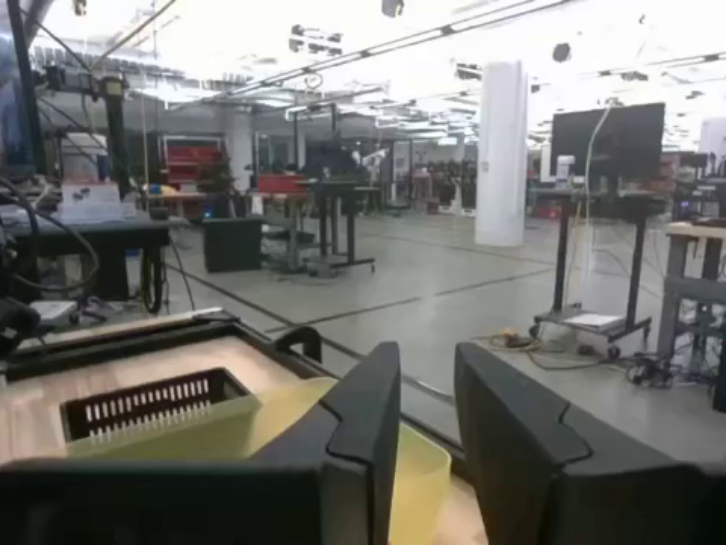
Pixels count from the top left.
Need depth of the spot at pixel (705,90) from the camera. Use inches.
152.3 in

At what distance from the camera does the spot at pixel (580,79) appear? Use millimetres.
4551 mm

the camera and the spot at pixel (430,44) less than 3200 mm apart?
no

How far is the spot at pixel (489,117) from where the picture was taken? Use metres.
4.870 m

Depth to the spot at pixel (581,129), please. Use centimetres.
291.7 cm

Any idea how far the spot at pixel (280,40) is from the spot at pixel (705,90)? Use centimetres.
390.1 cm

